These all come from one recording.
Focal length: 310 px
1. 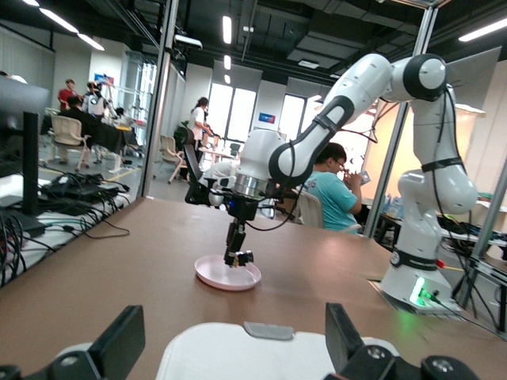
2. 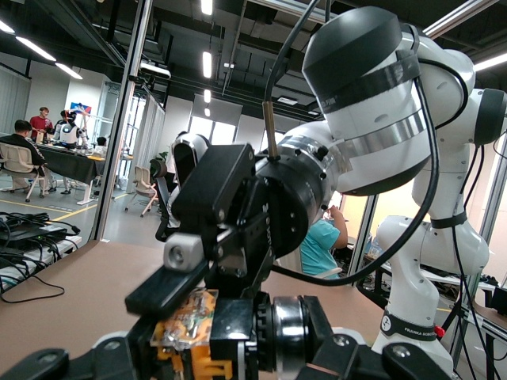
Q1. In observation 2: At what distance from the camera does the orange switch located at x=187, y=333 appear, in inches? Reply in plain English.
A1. From the lens, the orange switch located at x=187, y=333 is about 4.9 inches away.

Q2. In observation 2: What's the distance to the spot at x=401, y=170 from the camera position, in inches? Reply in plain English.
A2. Relative to the camera, the spot at x=401, y=170 sits at a depth of 10.3 inches.

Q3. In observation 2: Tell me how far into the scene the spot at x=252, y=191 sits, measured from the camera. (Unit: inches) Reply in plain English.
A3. The depth of the spot at x=252, y=191 is 7.6 inches.

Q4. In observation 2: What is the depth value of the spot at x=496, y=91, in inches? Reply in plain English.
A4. The camera depth at the spot at x=496, y=91 is 17.7 inches.

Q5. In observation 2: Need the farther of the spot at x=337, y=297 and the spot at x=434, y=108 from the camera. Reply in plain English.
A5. Between the spot at x=337, y=297 and the spot at x=434, y=108, the object deeper in the scene is the spot at x=337, y=297.

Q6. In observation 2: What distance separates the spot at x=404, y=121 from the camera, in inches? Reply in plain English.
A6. The distance from the camera to the spot at x=404, y=121 is 9.7 inches.

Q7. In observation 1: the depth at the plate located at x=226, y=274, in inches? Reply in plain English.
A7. The camera is separated from the plate located at x=226, y=274 by 33.2 inches.

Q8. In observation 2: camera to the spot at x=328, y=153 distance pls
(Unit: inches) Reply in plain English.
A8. The spot at x=328, y=153 has a depth from the camera of 10.6 inches.

